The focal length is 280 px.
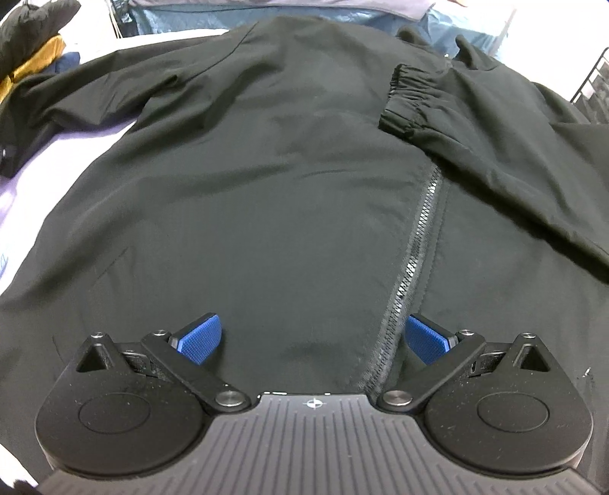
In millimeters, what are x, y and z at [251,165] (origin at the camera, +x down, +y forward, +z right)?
(-71, 227, -49)

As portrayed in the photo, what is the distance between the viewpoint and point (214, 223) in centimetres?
20.2

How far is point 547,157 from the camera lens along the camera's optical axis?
0.695 feet

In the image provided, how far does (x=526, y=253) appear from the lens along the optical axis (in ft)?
0.613

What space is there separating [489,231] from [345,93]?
0.192 metres

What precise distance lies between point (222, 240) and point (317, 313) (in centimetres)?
8.3

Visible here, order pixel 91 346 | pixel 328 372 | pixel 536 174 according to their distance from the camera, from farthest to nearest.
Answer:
pixel 536 174 > pixel 328 372 > pixel 91 346

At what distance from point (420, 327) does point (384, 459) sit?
0.277 ft

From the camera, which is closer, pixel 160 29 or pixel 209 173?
pixel 209 173

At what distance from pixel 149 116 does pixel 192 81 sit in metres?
0.053

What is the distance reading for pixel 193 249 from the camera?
0.192 meters

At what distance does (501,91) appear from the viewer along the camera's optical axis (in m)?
0.267

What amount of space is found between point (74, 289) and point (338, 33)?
1.325 ft

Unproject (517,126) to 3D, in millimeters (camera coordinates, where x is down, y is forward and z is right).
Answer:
(-134, 227, 223)

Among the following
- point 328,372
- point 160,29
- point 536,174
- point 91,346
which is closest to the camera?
point 91,346

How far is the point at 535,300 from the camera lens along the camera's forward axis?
16.9 cm

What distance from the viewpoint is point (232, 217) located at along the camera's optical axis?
204 millimetres

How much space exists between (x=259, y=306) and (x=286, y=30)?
0.336m

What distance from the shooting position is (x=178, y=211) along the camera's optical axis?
0.675 feet

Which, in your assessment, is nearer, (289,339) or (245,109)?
(289,339)

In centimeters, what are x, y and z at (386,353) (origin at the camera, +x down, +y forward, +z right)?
(6.2, 16.1, 4.5)

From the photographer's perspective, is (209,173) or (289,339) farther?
(209,173)

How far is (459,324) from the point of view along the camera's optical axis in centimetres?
16.7
